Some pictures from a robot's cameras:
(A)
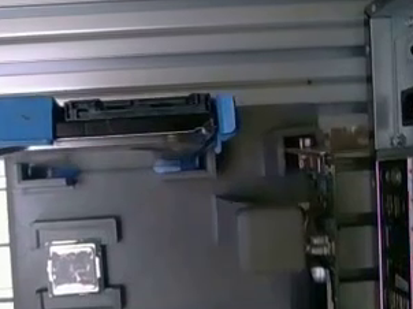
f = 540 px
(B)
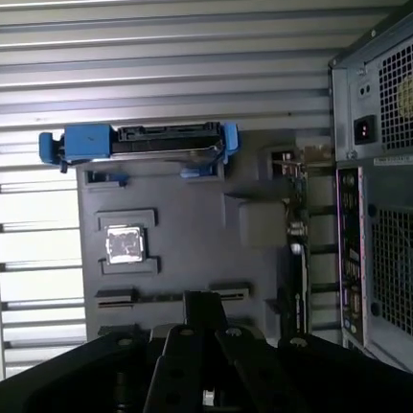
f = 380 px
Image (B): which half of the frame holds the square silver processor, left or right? left
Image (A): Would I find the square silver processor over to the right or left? left
